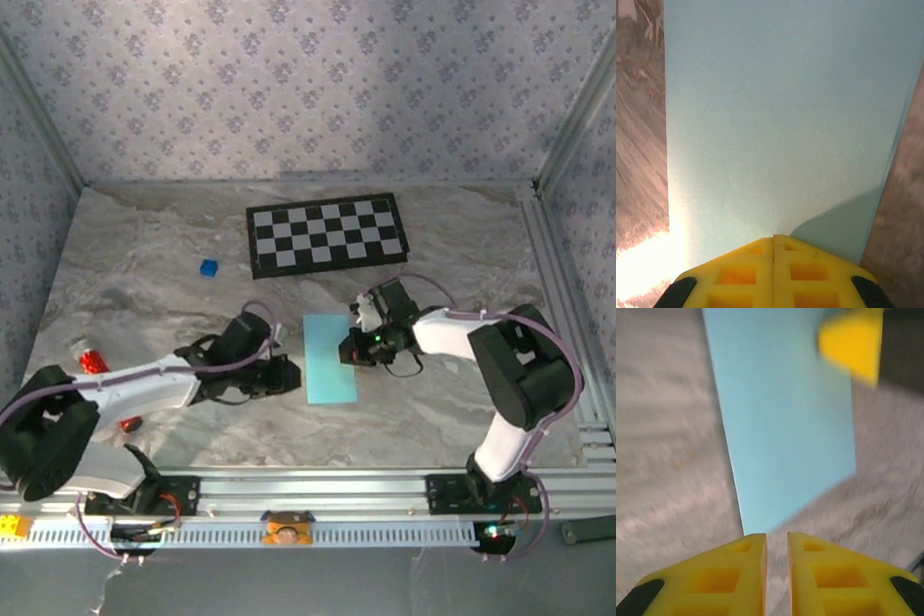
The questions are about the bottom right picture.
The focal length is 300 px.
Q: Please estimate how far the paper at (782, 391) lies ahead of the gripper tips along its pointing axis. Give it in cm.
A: Along the tool axis, the paper at (782, 391) sits beyond the tool tip by 8.0 cm.
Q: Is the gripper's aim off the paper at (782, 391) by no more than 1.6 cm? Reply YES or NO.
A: NO
